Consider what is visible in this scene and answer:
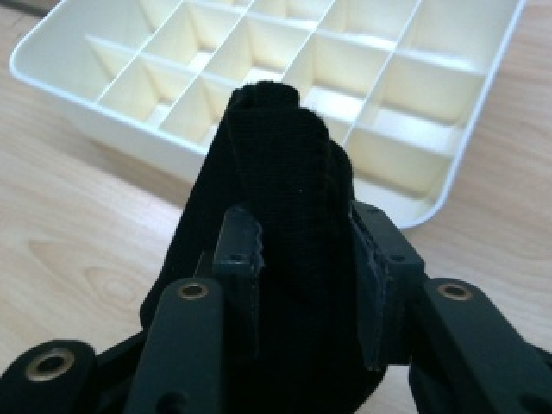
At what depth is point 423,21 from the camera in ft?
0.927

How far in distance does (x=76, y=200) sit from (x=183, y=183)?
87 millimetres

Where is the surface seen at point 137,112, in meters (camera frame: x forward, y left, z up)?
(0.299, 0.112, 0.076)

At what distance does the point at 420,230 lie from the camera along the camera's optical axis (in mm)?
241

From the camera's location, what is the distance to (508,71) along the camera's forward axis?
11.18 inches

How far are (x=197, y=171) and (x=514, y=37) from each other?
271mm

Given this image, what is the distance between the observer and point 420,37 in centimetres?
29.4

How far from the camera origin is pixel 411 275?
0.073m

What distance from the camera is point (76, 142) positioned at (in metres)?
0.314

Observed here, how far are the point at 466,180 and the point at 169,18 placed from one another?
9.88 inches

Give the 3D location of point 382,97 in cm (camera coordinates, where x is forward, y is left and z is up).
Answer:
(27.4, -7.7, 8.0)

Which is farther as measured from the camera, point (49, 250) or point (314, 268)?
point (49, 250)

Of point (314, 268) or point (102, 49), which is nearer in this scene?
point (314, 268)

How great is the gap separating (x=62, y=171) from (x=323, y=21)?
235mm

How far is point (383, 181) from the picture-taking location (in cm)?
25.4

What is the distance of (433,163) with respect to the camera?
21.3 cm

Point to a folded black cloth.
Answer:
[285,199]

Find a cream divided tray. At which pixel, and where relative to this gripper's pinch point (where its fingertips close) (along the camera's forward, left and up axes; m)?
(268,69), offset (0.200, 0.014, 0.121)

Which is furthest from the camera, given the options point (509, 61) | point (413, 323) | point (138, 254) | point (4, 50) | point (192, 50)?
point (4, 50)
